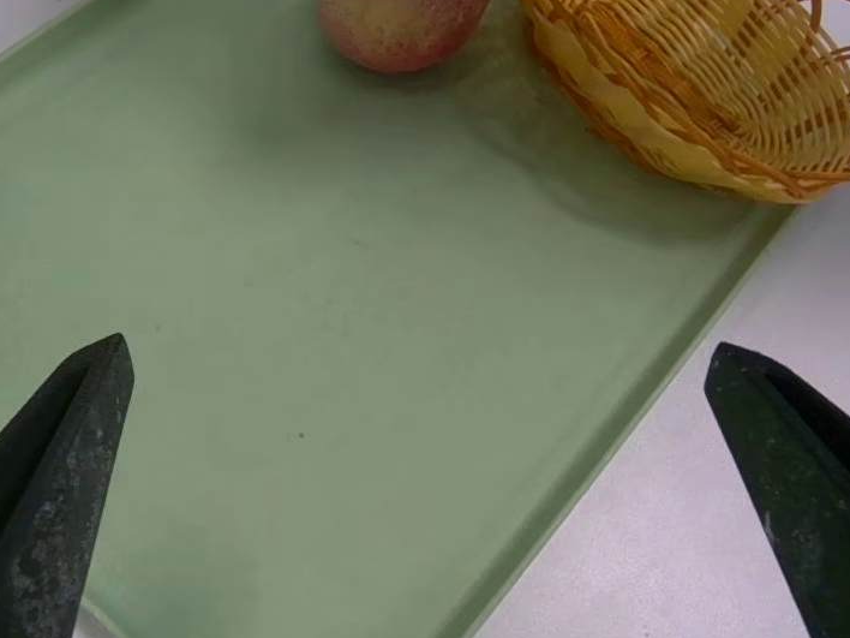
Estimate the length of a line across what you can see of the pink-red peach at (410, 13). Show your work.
True span ≈ 6.3 cm
Opposite edges: (319, 13), (484, 13)
Apparent span = 484 − 319 = 165 px
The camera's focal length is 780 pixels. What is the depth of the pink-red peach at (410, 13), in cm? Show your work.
Distance from the camera = focal length × true span / apparent span = 780 × 6.3 / 165 = 29.8 cm
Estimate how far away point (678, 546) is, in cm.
28.3
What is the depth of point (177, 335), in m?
0.28
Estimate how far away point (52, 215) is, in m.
0.28
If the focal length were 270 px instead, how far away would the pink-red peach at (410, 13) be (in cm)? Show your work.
Distance from the camera = focal length × true span / apparent span = 270 × 6.3 / 165 = 10.3 cm
